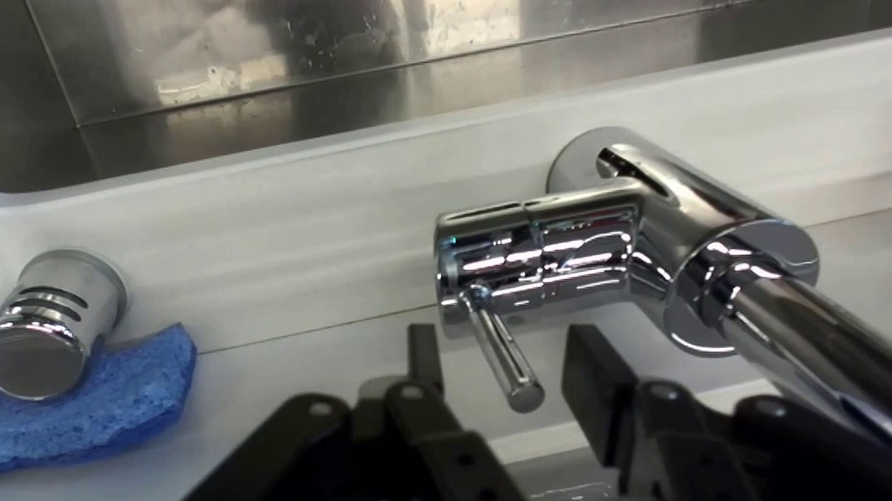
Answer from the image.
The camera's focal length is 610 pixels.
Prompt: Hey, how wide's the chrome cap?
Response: 38 millimetres

